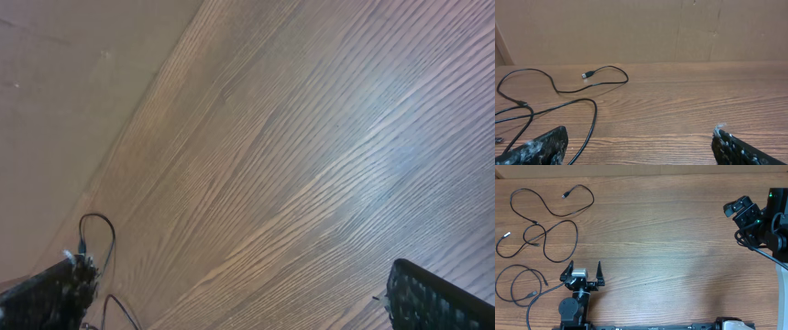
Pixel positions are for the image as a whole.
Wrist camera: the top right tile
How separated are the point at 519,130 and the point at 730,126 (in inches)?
17.58

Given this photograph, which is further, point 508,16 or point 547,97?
point 508,16

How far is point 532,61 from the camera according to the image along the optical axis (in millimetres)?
600

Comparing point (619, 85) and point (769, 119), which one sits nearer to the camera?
point (769, 119)

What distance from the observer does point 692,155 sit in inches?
10.30

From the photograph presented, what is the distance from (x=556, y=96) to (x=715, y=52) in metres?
0.602

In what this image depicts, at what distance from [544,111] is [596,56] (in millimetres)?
302

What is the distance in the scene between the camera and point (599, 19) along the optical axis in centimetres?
53.1

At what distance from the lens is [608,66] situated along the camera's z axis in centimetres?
57.9

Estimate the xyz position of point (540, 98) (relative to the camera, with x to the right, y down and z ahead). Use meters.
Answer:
(-0.277, 0.044, 0.405)

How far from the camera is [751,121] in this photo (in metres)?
0.330

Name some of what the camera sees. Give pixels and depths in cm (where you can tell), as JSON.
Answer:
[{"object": "top cable", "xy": [604, 83]}, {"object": "cardboard wall", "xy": [641, 27], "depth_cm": 55.2}]

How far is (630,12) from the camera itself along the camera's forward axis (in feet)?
1.723

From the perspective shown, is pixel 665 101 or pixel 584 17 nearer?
pixel 665 101

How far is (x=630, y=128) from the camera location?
1.029 feet

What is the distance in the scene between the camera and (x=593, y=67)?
58.2cm

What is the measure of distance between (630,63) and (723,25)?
0.386 metres

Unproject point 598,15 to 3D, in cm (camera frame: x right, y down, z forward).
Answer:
(-15.4, -23.8, 52.6)
